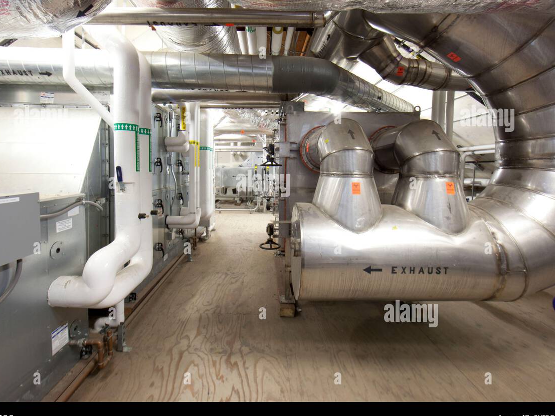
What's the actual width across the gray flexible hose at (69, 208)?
0.1 ft.
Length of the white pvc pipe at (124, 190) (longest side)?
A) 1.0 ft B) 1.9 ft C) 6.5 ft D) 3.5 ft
C
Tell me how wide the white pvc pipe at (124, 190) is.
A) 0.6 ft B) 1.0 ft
A
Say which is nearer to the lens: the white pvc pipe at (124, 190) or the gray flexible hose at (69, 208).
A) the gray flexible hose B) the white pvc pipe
A
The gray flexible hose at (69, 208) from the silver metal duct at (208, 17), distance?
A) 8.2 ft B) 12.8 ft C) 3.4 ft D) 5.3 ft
D
